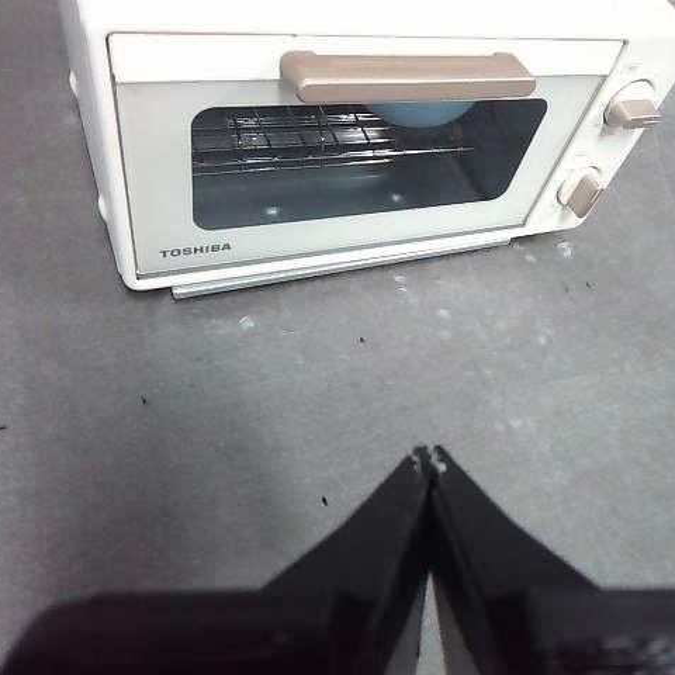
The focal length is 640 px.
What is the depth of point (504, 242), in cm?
53.1
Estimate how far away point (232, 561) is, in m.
0.345
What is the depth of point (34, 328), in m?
0.390
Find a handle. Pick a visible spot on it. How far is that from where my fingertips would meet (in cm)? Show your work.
Where the fingertips would meet: pixel (433, 491), depth ≈ 12.3 cm
Handle: pixel (325, 78), depth ≈ 29.6 cm
Forward = object depth - fingertip depth = 29.6 - 12.3 = 17.3 cm
Right of the fingertips ≈ -4.8 cm
Down from the fingertips ≈ -15.0 cm
Distance = sqrt(forward^2 + right^2 + down^2) = sqrt(17.3^2 + (-4.8)^2 + (-15.0)^2) = 23.4 cm
